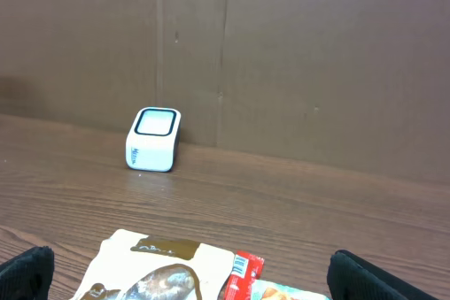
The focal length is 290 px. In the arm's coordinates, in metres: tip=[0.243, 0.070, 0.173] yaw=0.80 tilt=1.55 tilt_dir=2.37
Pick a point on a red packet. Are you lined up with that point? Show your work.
Red packet: at (249, 264)
Spot straight below the gripper: below the picture
Gap right in the picture ~ 0.071 m
Gap up in the picture ~ 0.171 m
Picture right, in the arm's axes = (cos(yaw), sin(yaw)) = (cos(0.80), sin(0.80)) = (0.697, 0.717)
Picture up, in the arm's axes = (-sin(yaw), cos(yaw)) = (-0.717, 0.697)
Move = gap right * picture right + gap up * picture up = 0.071 * (0.697, 0.717) + 0.171 * (-0.717, 0.697) = (-0.073, 0.170) m
Goal = tip + move = (0.243, 0.070) + (-0.073, 0.170) = (0.170, 0.240) m
Length of the move = sqrt((-0.073)**2 + 0.170**2) = 0.185 m
Lined up (within 0.02 m)? 0.185 >= 0.02, so no
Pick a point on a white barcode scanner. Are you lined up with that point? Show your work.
White barcode scanner: at (152, 141)
Spot straight below the gripper: below the picture
Gap right in the picture ~ -0.068 m
Gap up in the picture ~ 0.406 m
Picture right, in the arm's axes = (cos(yaw), sin(yaw)) = (cos(0.80), sin(0.80)) = (0.697, 0.717)
Picture up, in the arm's axes = (-sin(yaw), cos(yaw)) = (-0.717, 0.697)
Move = gap right * picture right + gap up * picture up = -0.068 * (0.697, 0.717) + 0.406 * (-0.717, 0.697) = (-0.338, 0.234) m
Goal = tip + move = (0.243, 0.070) + (-0.338, 0.234) = (-0.095, 0.304) m
Length of the move = sqrt((-0.338)**2 + 0.234**2) = 0.411 m
Lined up (within 0.02 m)? 0.411 >= 0.02, so no
